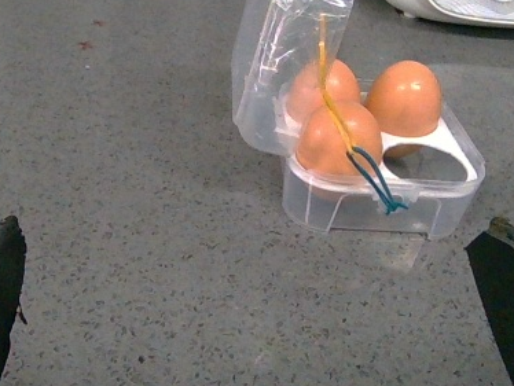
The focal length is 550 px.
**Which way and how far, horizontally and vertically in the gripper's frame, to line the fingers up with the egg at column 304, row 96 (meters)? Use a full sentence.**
Aligning the claw with the egg at column 304, row 96 in the gripper's frame takes 0.038 m to the right and 0.043 m down.

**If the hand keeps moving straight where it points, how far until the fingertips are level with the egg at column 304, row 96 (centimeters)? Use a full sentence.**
Along the tool axis, the egg at column 304, row 96 sits beyond the tool tip by 14.0 cm.

